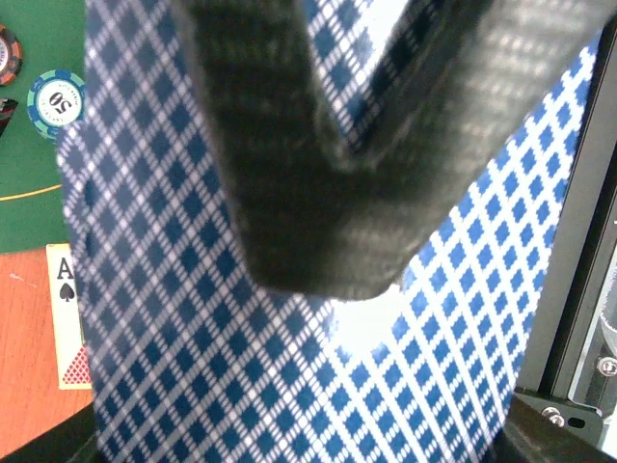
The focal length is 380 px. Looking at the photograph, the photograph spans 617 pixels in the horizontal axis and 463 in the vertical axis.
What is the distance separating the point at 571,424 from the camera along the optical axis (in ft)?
0.784

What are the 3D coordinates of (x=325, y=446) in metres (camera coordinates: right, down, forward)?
(0.002, 0.025, 0.045)

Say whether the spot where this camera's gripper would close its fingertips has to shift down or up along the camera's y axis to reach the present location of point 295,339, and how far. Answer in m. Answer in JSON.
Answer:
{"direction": "up", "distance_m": 0.023}

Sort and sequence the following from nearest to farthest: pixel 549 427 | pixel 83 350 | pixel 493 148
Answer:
pixel 493 148 → pixel 549 427 → pixel 83 350

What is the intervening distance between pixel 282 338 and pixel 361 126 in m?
0.024

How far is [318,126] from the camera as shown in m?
0.032

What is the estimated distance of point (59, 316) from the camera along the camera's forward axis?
230mm

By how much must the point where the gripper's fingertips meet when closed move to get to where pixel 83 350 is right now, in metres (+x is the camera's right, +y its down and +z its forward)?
(-0.138, 0.038, 0.136)

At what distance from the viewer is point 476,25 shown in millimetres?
29

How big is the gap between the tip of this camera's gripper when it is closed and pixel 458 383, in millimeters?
54

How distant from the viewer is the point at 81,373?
0.762ft

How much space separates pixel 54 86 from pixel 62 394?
0.201 meters

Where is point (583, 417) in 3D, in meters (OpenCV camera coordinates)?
(0.178, 0.117, 0.238)

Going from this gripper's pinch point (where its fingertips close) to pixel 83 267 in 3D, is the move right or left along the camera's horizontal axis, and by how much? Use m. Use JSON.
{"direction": "left", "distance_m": 0.027}

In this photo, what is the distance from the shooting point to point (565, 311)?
9.57 inches

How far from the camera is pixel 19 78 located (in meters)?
0.239

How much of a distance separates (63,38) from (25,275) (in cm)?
15.6

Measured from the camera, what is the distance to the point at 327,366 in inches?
1.66

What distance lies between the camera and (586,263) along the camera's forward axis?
0.240 m

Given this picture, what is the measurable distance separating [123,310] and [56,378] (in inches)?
10.68

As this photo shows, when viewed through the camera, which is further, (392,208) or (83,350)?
(83,350)

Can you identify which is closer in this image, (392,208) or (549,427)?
(392,208)

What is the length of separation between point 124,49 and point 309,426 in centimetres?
4.5

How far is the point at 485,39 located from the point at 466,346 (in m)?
0.034

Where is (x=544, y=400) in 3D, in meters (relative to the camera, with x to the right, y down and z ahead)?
(0.153, 0.107, 0.238)

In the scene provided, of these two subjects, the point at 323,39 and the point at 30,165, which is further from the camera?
the point at 30,165

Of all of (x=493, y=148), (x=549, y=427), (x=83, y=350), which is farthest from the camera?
(x=83, y=350)
